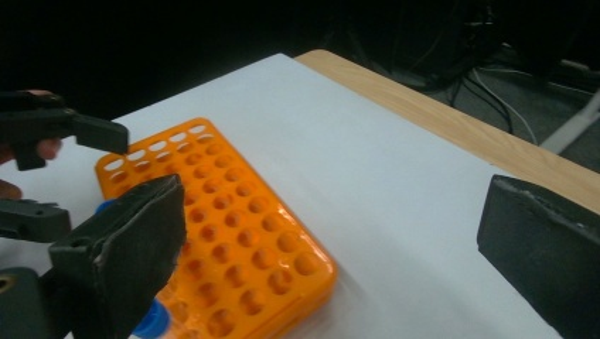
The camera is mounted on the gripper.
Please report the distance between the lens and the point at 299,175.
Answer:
349 millimetres
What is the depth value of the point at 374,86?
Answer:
511 millimetres
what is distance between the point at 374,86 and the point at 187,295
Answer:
426 millimetres
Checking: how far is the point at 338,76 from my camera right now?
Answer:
540 millimetres
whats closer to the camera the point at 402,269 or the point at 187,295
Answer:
the point at 187,295
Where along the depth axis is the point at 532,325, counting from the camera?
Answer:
227 millimetres
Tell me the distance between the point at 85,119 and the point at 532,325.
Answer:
371 millimetres
